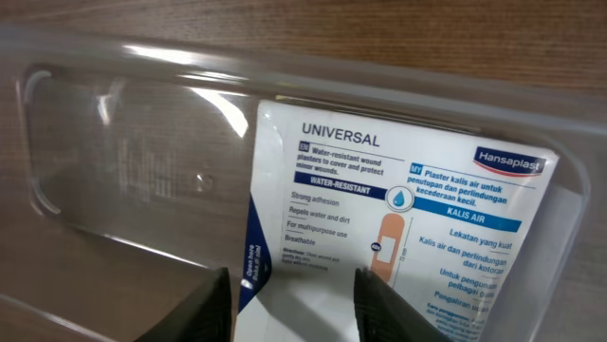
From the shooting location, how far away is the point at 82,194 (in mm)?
214

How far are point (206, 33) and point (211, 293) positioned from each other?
14.1 cm

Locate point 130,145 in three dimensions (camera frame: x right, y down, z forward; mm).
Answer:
(-108, -15, 194)

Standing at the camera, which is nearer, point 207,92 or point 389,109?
point 389,109

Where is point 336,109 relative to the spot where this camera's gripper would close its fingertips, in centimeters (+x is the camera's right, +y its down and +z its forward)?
(1.8, -6.5, 6.1)

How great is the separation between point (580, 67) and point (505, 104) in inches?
1.16

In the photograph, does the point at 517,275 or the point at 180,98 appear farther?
the point at 180,98

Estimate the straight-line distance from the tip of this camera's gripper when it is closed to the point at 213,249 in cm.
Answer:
11.4

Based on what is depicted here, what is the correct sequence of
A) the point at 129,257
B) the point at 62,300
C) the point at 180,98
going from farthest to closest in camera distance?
the point at 62,300
the point at 129,257
the point at 180,98

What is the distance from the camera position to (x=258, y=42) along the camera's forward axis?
0.522 feet

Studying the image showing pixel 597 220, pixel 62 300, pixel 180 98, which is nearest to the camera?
pixel 597 220

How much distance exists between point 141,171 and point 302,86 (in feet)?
0.385

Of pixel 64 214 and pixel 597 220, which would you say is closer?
pixel 597 220

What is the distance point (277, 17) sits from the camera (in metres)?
0.154

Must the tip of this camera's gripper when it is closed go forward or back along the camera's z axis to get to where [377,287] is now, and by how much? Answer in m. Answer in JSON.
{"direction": "back", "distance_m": 0.017}

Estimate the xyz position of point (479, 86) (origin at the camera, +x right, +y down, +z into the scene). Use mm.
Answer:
(81, -37, 138)

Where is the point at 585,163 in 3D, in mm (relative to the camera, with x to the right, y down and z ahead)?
(124, -3, 133)

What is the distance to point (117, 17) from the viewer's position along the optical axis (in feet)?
0.583

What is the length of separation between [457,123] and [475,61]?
0.028 metres

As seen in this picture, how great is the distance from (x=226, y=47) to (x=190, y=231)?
0.114m

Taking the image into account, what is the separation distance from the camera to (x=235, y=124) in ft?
0.565

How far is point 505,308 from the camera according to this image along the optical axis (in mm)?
154

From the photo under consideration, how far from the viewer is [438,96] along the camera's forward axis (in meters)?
0.143

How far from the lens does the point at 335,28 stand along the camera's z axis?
0.486 ft

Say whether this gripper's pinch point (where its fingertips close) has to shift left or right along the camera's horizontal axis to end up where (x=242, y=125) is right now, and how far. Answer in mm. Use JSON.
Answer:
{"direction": "left", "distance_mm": 32}

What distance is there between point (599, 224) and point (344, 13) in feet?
0.492

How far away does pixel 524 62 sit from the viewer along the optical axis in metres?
0.131
